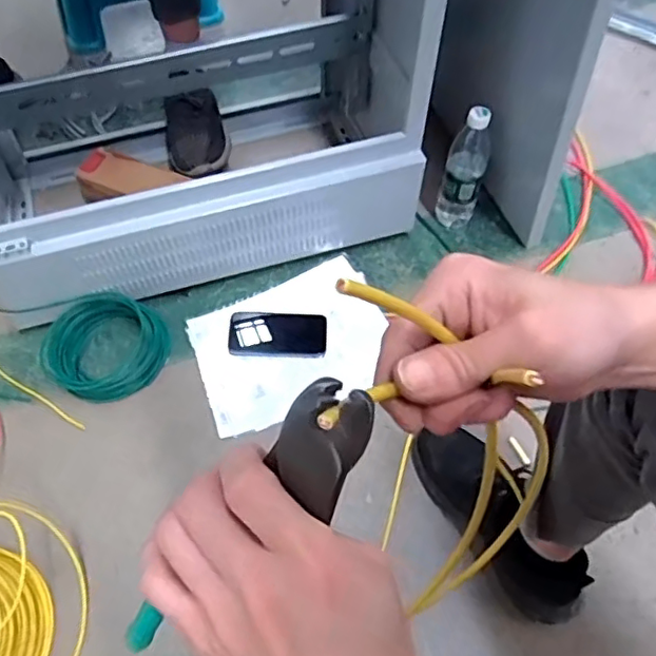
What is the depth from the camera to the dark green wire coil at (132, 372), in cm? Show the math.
Edge pixels: (40, 346), (171, 346)
Physical size across the view ≈ 20.8 cm
Size in pixels = 171 - 40 = 131 px
Focal length ≈ 620 px
Depth = focal length × physical size / size in pixels = 620 × 20.8 / 131 = 98.4 cm
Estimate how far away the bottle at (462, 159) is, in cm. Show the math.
Edge pixels: (483, 105), (447, 227)
Physical size across the view ≈ 21.6 cm
Size in pixels = √((483 - 447)² + (227 - 105)²) = 127 px
Depth = focal length × physical size / size in pixels = 620 × 21.6 / 127 = 105.4 cm
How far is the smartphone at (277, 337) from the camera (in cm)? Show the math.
Edge pixels: (228, 333), (327, 335)
Physical size across the view ≈ 16.2 cm
Size in pixels = √((327 - 228)² + (335 - 333)²) = 99 px
Depth = focal length × physical size / size in pixels = 620 × 16.2 / 99 = 101.5 cm
